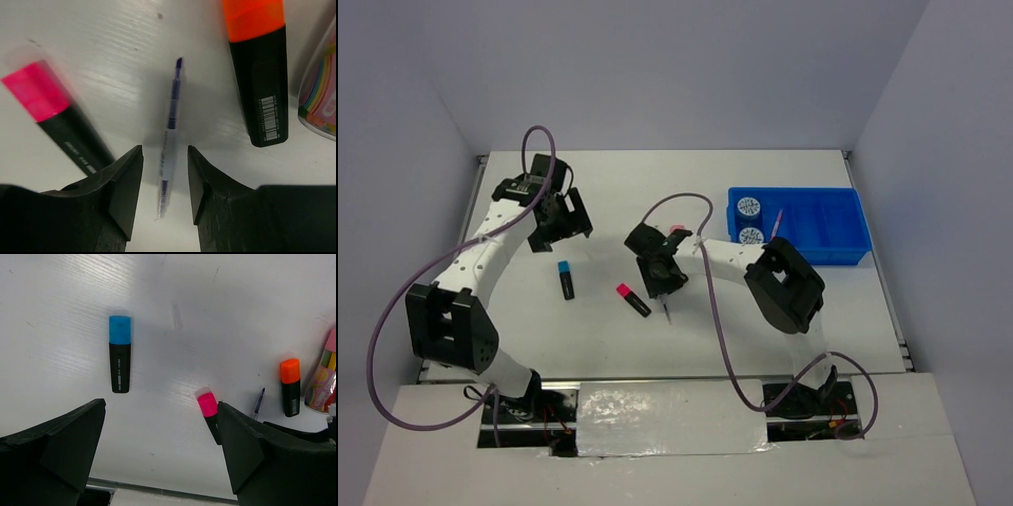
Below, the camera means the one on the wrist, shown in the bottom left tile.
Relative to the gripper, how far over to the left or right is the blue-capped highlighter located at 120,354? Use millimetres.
56 left
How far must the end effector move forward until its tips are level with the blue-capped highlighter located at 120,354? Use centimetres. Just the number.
11.2
